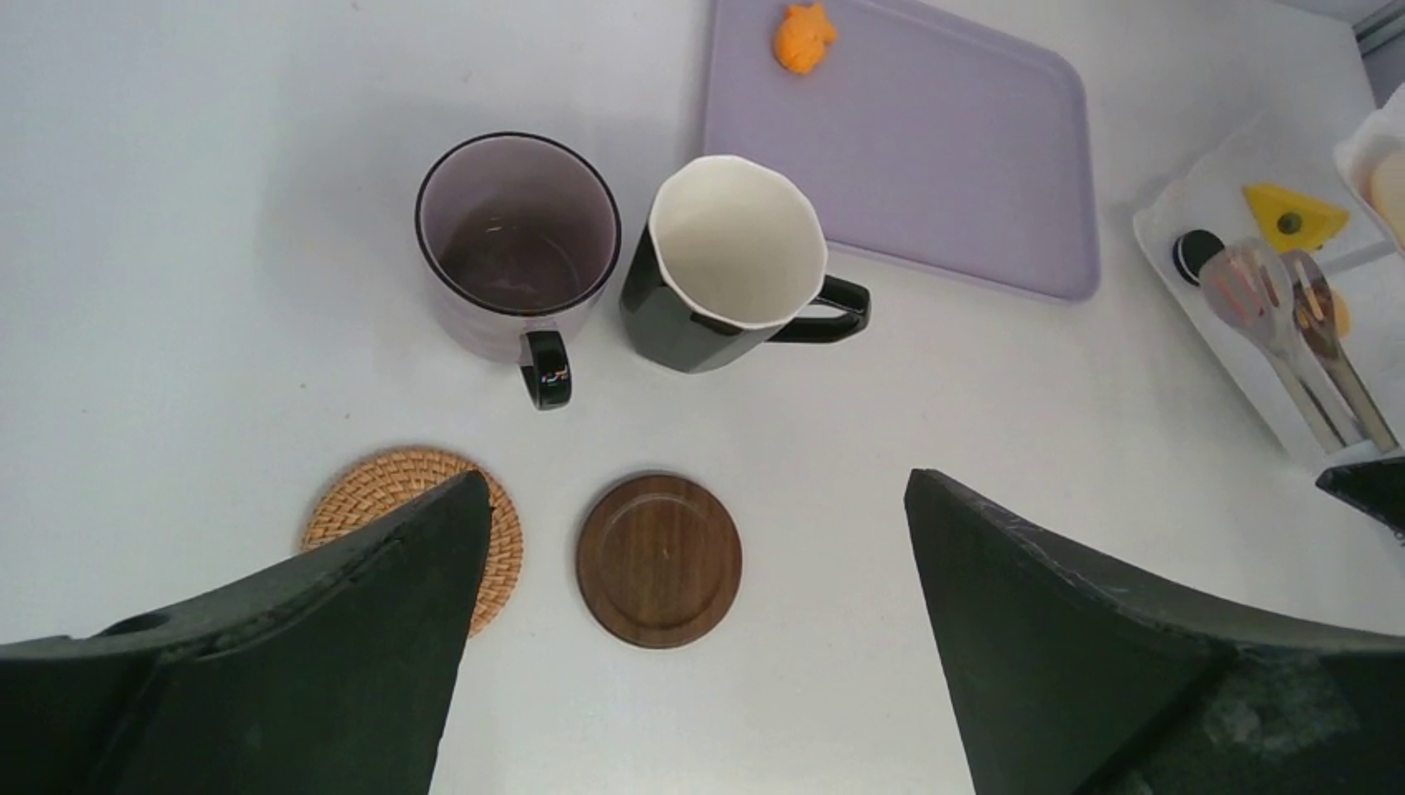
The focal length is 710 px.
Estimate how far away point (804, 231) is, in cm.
33.1
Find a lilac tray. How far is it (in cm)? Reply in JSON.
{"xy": [923, 136], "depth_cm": 50.9}
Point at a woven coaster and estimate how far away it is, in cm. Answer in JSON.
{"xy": [401, 471], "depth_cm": 35.0}
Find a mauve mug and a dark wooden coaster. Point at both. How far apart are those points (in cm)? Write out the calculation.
Mauve mug: pixel (514, 206), depth ≈ 37.1 cm
Dark wooden coaster: pixel (660, 545), depth ≈ 37.8 cm
Offset in the image plane ≈ 19.4 cm
Depth offset = 37.8 − 37.1 = 0.7 cm
Total distance = √(offset in the image plane² + depth offset²) = √(19.4² + 0.7²) = 19.4 cm
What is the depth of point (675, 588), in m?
0.38
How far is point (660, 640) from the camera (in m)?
0.37
